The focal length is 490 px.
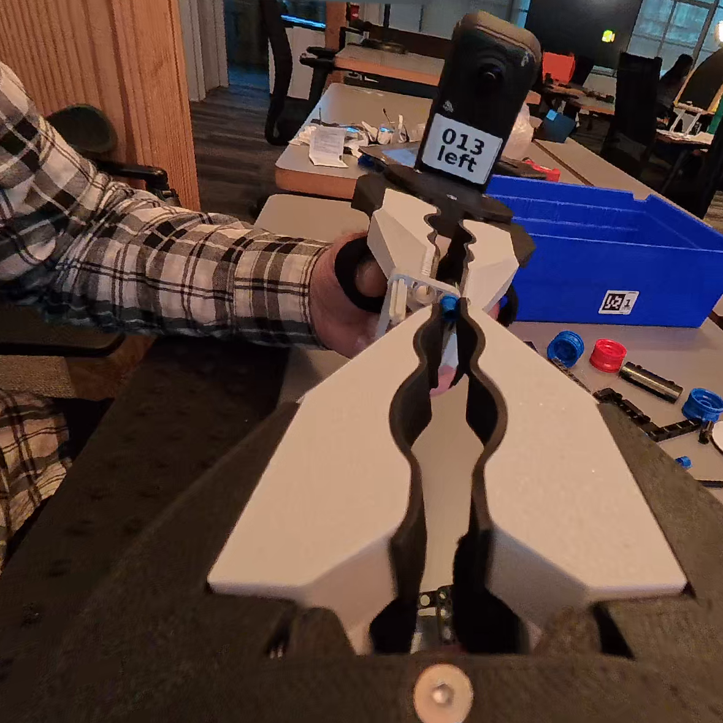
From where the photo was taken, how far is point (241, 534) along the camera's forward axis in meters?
0.07

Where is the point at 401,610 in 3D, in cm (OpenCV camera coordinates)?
(2.3, 12.7, 25.4)

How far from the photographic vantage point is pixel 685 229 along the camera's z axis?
0.57 meters

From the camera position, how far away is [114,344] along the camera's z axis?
59.3cm

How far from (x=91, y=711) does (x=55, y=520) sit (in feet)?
0.82

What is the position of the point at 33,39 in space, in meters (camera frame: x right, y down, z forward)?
(-0.345, -0.351, 0.606)

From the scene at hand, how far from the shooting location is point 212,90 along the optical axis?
5172mm

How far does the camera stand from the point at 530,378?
9.7 cm

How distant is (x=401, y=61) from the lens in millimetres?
2057

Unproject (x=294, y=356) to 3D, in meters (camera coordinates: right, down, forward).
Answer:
(-0.051, -0.005, 0.433)

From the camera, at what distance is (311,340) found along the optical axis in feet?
1.21

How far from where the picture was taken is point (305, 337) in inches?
14.52

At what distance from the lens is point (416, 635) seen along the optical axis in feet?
0.81
